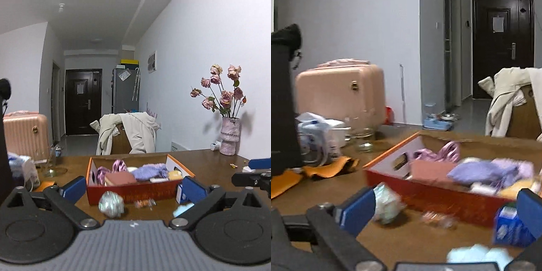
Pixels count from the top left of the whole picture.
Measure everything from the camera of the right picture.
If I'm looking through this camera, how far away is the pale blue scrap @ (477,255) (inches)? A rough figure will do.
12 in

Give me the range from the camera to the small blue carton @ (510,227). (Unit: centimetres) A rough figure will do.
34 cm

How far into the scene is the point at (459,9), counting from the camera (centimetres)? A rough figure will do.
400 cm

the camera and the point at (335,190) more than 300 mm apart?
yes

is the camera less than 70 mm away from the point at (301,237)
no

